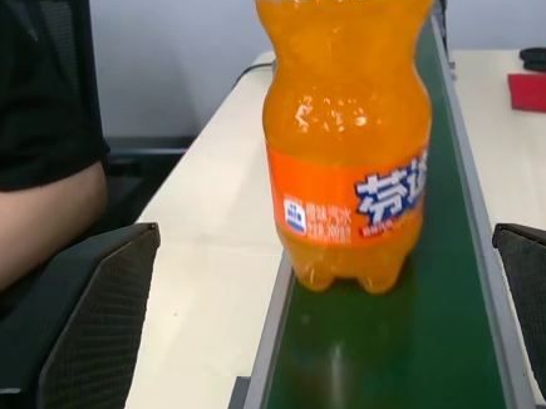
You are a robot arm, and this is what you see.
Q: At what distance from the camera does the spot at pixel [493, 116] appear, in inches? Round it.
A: It's roughly 18 in from the lens.
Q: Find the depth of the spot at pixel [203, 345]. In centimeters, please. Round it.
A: Around 29 cm.
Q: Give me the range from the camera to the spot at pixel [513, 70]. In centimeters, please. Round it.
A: It's 52 cm away.
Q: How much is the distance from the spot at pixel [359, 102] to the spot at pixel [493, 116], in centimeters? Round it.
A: Best guess: 36 cm.
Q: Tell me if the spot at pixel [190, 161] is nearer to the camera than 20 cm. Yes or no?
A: no
